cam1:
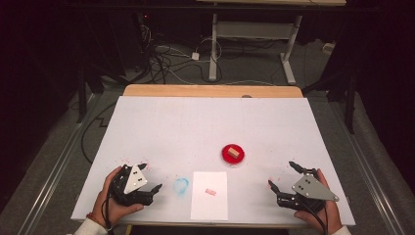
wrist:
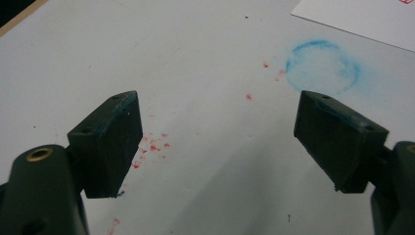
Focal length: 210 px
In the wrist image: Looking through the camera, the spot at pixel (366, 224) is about 4 inches away.
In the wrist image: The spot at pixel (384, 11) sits 6 inches from the camera.
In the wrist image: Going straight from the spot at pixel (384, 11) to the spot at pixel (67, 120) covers 11 inches.
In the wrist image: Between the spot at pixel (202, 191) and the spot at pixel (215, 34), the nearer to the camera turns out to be the spot at pixel (202, 191).
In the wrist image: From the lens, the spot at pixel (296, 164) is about 5 inches away.
